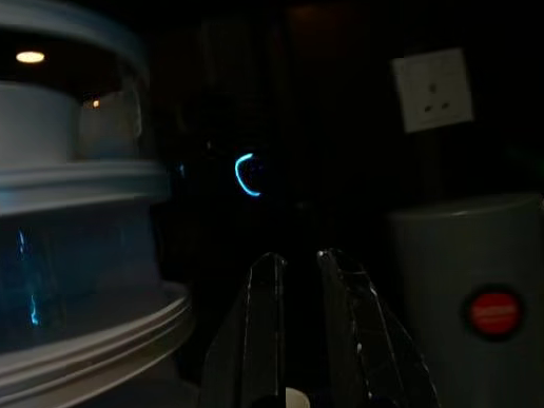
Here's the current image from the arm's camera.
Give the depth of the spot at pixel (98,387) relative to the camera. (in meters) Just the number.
0.245
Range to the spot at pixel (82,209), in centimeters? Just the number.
27.6
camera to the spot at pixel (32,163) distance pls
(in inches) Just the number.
10.7
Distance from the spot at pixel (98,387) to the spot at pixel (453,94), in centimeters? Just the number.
44.4
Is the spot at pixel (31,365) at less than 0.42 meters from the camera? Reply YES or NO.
YES
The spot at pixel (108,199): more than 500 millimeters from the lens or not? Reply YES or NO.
NO
